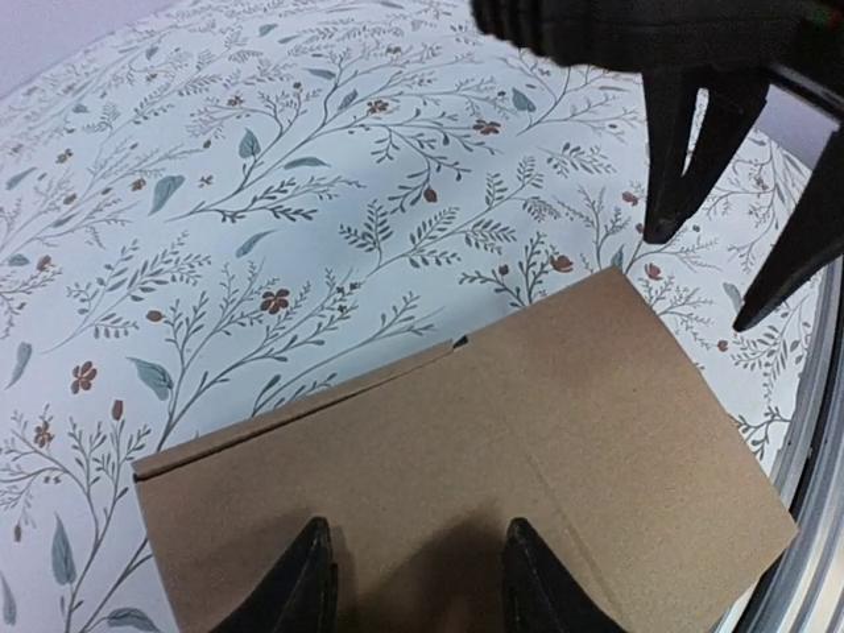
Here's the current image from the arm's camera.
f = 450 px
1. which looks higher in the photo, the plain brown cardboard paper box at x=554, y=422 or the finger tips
The plain brown cardboard paper box at x=554, y=422 is higher in the photo.
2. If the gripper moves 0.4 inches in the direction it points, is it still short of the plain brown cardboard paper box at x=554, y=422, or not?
yes
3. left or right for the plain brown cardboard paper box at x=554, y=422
Right, no doubt.
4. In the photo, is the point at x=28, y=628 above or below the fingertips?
In the photo, the point at x=28, y=628 is below the fingertips.
